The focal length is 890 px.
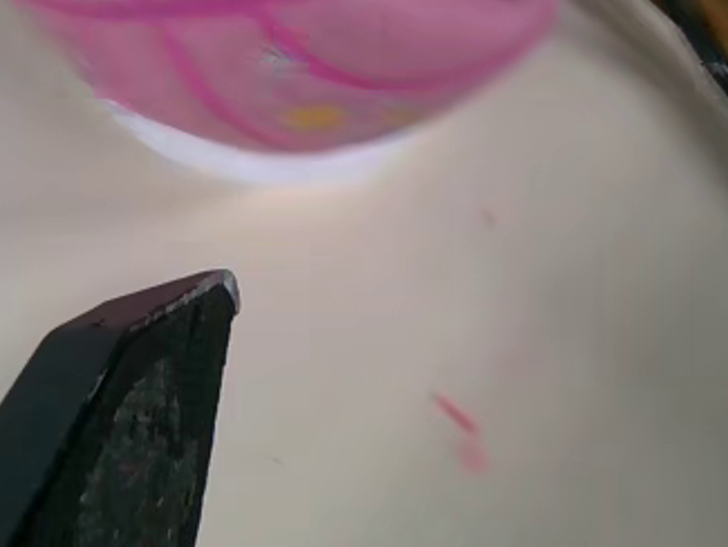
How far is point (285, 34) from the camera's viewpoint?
163mm

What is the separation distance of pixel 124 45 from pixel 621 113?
191 millimetres

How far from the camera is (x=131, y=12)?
166 millimetres

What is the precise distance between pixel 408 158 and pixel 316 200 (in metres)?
0.034

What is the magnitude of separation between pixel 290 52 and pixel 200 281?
3.20 inches

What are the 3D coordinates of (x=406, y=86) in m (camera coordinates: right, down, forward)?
(0.009, -0.040, 0.185)

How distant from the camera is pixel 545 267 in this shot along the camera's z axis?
0.262 meters

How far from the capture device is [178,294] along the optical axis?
0.297 feet

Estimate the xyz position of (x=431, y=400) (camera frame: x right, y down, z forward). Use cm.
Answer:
(1.8, 3.3, 23.4)

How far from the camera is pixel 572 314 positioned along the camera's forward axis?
0.255 meters

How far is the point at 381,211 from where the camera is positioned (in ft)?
0.851

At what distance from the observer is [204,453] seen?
94 mm

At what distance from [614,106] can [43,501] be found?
10.92 inches

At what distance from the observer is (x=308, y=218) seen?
253 millimetres

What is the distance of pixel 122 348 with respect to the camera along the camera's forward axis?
0.075m

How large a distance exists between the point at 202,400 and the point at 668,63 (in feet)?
0.926

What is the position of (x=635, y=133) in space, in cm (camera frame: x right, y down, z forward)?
(9.6, -5.0, 30.1)
